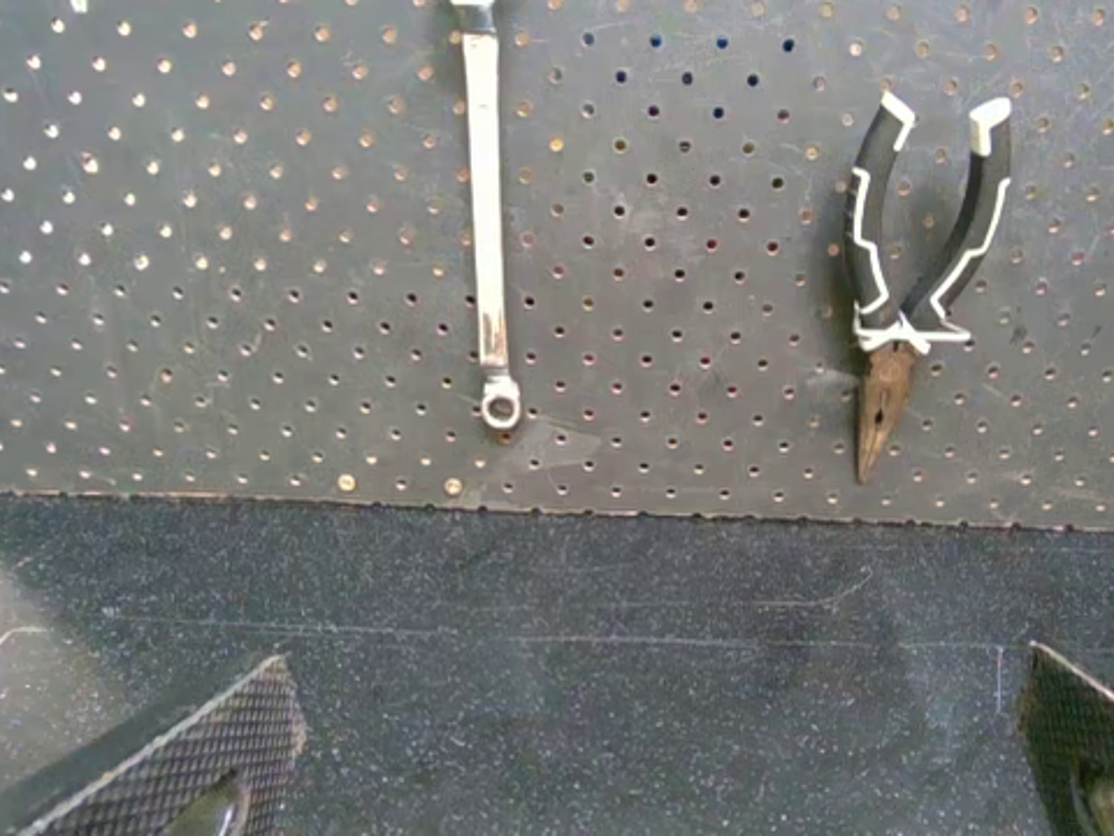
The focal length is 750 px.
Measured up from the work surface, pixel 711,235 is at 0.13 metres.
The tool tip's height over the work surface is 0.15 metres.
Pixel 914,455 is 0.04 metres above the work surface.
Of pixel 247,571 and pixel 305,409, pixel 305,409 is higher.
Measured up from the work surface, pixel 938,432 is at 0.05 metres.
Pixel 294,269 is 0.11 metres above the work surface.
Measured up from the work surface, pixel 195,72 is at 0.19 metres.
